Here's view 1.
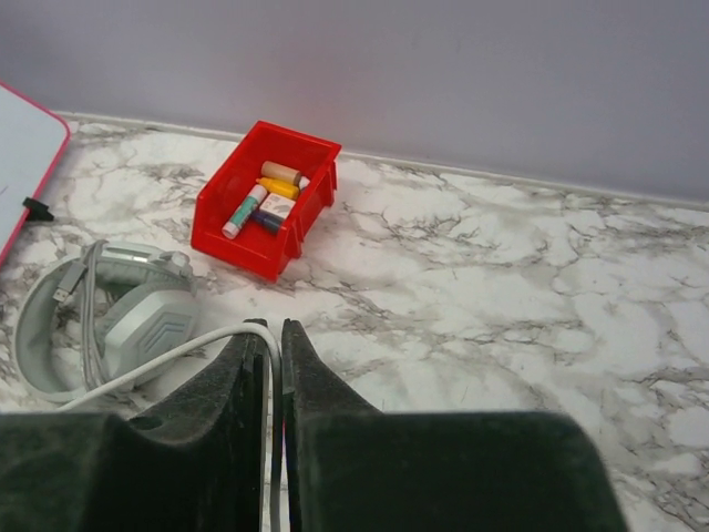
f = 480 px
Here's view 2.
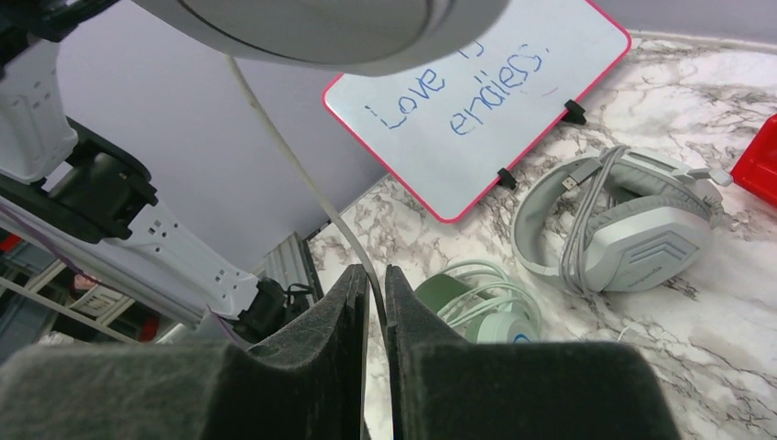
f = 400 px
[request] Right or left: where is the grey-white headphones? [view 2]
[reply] right
